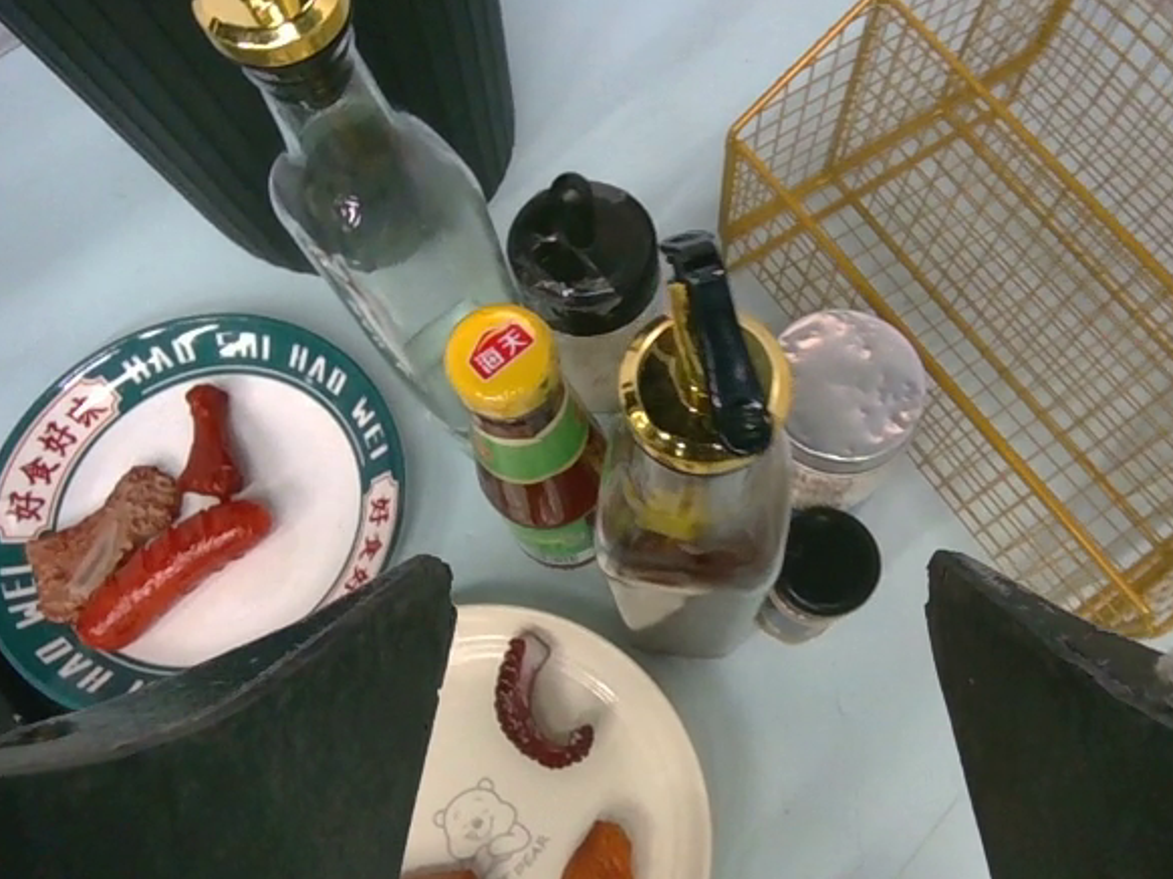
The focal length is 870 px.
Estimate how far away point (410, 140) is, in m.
0.255
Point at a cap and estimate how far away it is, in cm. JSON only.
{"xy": [502, 361], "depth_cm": 25.1}
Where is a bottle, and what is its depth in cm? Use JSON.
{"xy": [371, 184], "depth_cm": 25.1}
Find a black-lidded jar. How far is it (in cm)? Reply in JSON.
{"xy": [579, 240], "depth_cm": 34.9}
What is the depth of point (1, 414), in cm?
44.2
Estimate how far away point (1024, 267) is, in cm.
47.5
